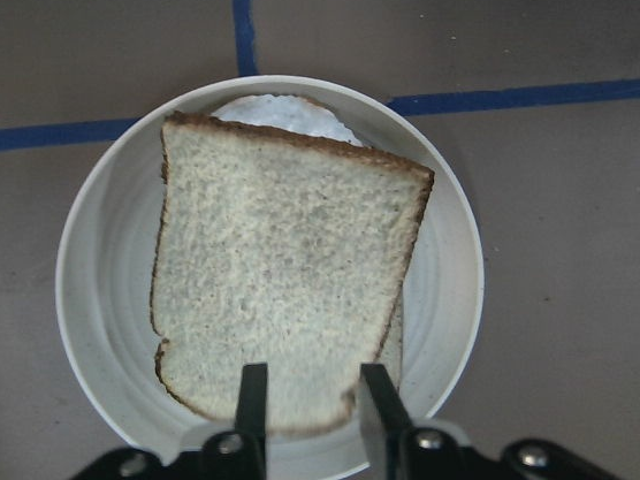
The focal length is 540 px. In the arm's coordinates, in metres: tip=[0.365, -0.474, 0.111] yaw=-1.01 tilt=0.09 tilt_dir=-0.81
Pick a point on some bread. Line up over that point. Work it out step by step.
Bread: at (288, 235)
Where the gripper would land: (288, 325)
Offset right in the image ≈ 0.000 m
Offset up in the image ≈ 0.039 m
Image right, in the arm's axes = (cos(yaw), sin(yaw)) = (cos(-1.01), sin(-1.01)) = (0.532, -0.847)
Image up, in the arm's axes = (-sin(yaw), cos(yaw)) = (0.847, 0.532)
Move = offset right × image right + offset up × image up = 0.000 × (0.532, -0.847) + 0.039 × (0.847, 0.532) = (0.033, 0.021) m
New position = tip + move = (0.365, -0.474) + (0.033, 0.021) = (0.398, -0.453) m
Distance to move = √(0.033² + 0.021²) = 0.039 m
Lined up to begin with (within 0.02 m)? 0.039 ≥ 0.02, so no
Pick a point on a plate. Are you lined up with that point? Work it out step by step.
Plate: at (108, 237)
Where the gripper would land: (288, 325)
Offset right in the image ≈ -0.080 m
Offset up in the image ≈ 0.036 m
Image right, in the arm's axes = (cos(yaw), sin(yaw)) = (cos(-1.01), sin(-1.01)) = (0.532, -0.847)
Image up, in the arm's axes = (-sin(yaw), cos(yaw)) = (0.847, 0.532)
Move = offset right × image right + offset up × image up = -0.080 × (0.532, -0.847) + 0.036 × (0.847, 0.532) = (-0.012, 0.087) m
New position = tip + move = (0.365, -0.474) + (-0.012, 0.087) = (0.353, -0.387) m
Distance to move = √((-0.012)² + 0.087²) = 0.088 m
Lined up (within 0.02 m)? 0.088 ≥ 0.02, so no
